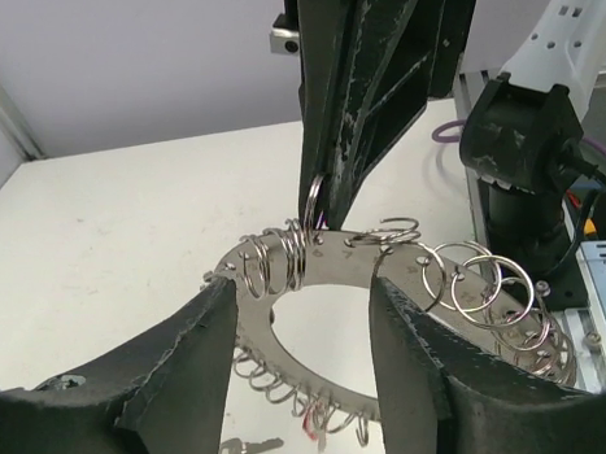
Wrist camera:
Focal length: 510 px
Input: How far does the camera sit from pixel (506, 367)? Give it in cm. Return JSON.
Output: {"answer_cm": 8.3}
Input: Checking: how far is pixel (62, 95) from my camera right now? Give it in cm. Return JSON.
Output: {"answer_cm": 81.5}
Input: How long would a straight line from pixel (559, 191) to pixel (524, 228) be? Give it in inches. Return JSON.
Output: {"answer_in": 2.1}
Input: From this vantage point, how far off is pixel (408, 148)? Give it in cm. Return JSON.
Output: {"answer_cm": 61.7}
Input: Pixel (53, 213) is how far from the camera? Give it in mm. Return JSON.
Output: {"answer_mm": 708}
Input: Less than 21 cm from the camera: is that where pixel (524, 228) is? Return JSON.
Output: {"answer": false}
